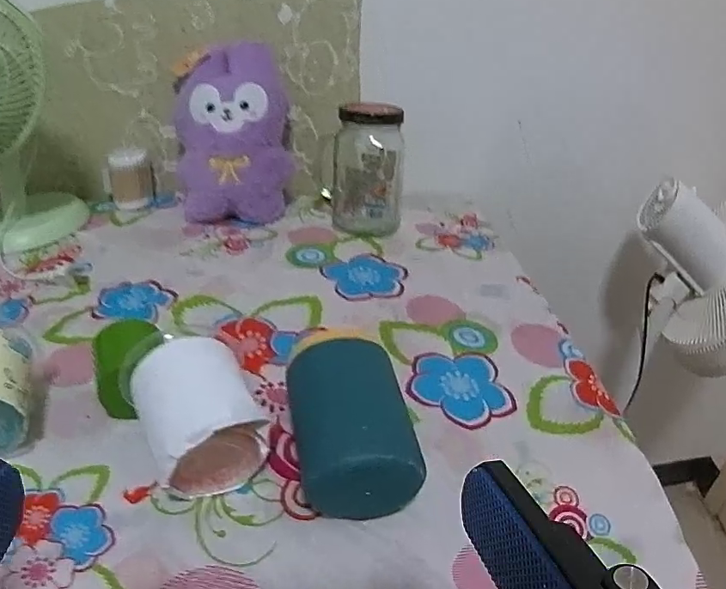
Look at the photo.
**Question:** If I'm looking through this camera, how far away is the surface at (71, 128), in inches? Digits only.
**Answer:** 24.3

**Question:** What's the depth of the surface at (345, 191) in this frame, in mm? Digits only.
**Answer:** 572

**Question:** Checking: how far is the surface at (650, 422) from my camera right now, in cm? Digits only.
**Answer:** 105.6

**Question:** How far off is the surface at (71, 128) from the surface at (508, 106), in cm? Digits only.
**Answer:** 60.0

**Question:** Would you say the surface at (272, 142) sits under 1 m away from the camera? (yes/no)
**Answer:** Yes.

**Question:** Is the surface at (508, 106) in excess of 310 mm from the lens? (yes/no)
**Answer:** Yes.

